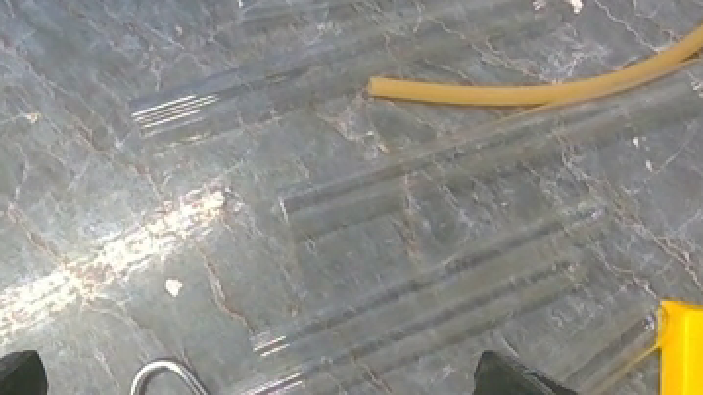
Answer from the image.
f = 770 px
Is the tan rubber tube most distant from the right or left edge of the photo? left
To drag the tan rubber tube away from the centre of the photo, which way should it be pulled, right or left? right
